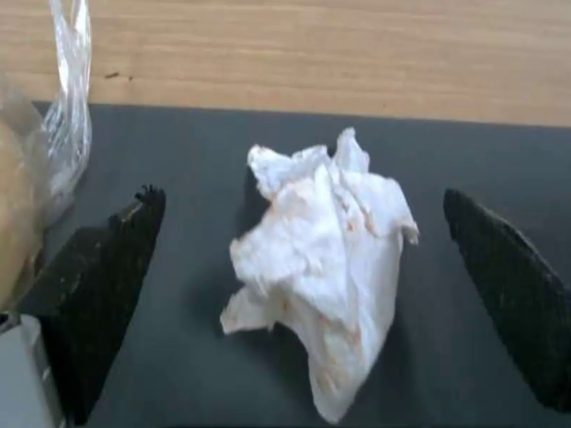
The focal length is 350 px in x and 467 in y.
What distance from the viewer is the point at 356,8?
23.0 cm

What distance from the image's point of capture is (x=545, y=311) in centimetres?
8.3

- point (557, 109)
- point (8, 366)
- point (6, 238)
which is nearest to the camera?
point (8, 366)

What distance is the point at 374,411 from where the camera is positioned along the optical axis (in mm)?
121

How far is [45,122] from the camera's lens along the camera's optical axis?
15.3cm

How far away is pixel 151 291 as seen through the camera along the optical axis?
0.134 m

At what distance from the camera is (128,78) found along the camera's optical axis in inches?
7.02

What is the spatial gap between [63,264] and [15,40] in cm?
15.6

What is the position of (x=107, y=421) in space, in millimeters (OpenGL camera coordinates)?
(-60, -52, -116)

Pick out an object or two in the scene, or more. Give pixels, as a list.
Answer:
- crumpled white tissue (323, 265)

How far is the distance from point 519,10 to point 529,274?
9.31 inches

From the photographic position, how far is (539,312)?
85mm

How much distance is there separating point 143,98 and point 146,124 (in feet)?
0.049

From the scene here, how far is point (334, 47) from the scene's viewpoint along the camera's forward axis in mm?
207

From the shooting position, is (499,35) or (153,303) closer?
(153,303)

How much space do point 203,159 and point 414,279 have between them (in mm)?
100

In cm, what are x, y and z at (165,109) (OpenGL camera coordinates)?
(-6.0, 3.9, -17.0)

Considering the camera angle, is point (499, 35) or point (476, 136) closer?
point (476, 136)
